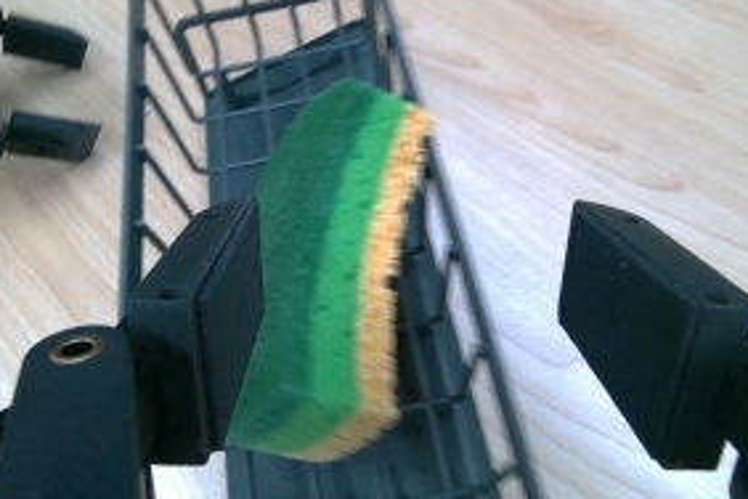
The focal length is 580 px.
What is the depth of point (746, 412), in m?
0.07
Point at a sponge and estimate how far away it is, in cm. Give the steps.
Position in the image: (335, 269)
Edges: (308, 459), (358, 80)
Size in pixels = √((358 − 308)² + (459 − 80)²) = 382 px
Physical size ≈ 9.6 cm
Depth = focal length × physical size / size in pixels = 580 × 9.6 / 382 = 14.6 cm
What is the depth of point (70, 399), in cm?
5.8
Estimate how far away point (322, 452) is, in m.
0.13
